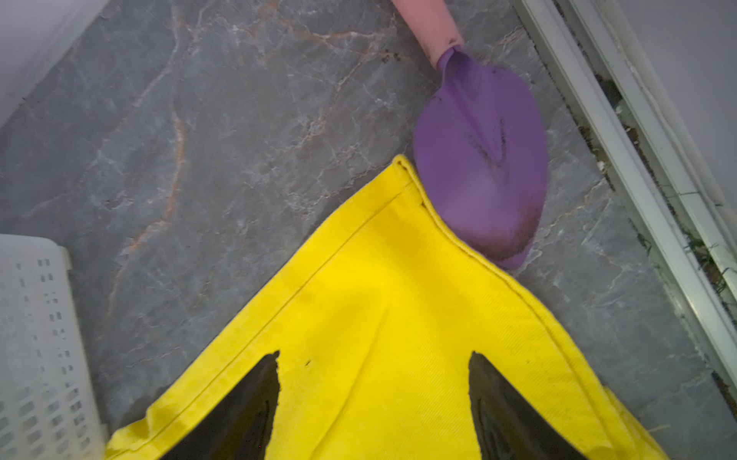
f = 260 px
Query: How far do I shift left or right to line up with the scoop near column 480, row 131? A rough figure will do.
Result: 5 cm to the right.
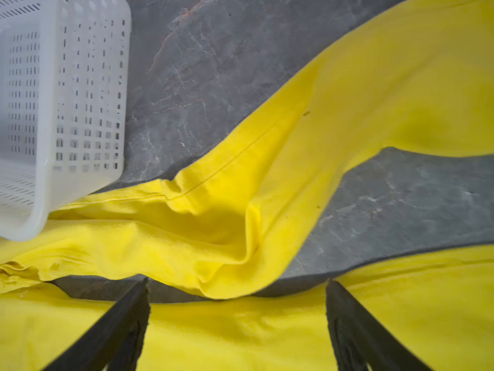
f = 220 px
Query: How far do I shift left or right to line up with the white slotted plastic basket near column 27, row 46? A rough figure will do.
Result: 31 cm to the left.
